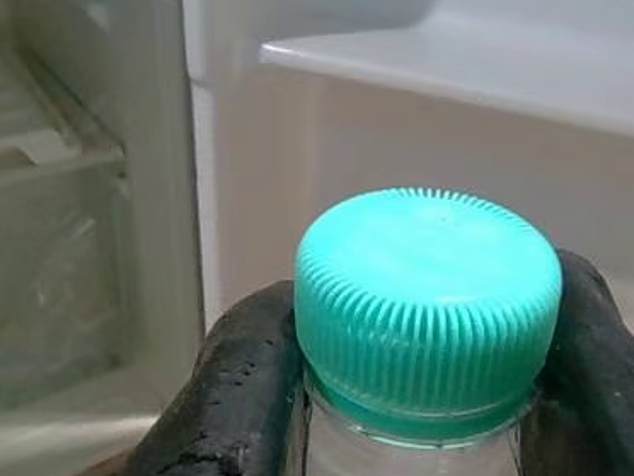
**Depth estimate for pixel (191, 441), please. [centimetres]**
6.1 centimetres

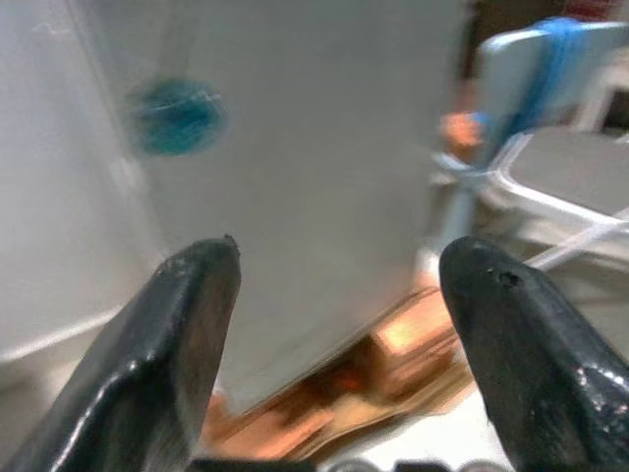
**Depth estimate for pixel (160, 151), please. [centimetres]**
35.1 centimetres

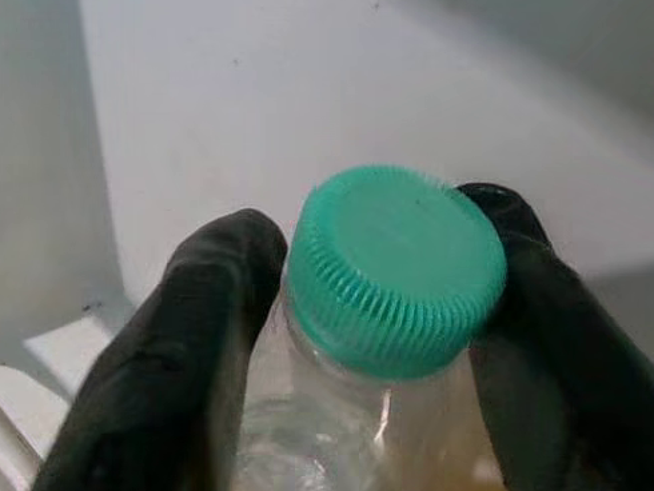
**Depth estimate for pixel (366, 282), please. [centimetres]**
7.3 centimetres

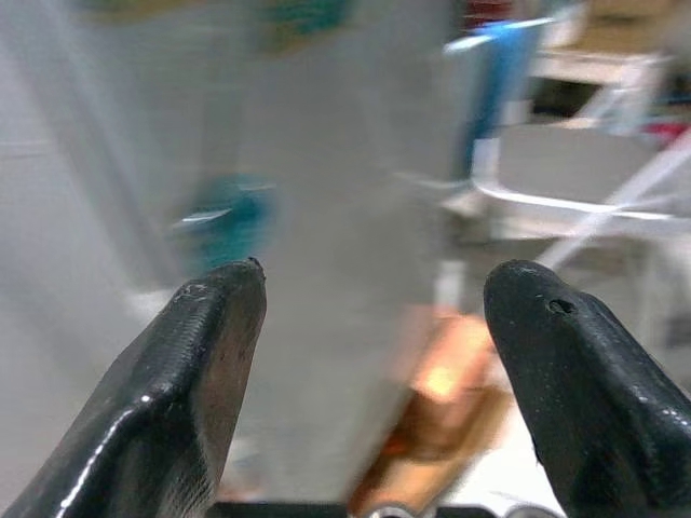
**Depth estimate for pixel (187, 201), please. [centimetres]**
25.1 centimetres

